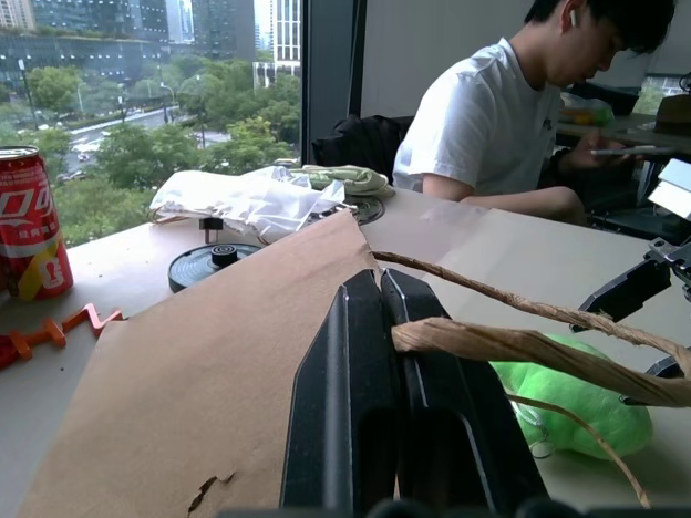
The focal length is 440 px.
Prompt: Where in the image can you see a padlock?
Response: not found

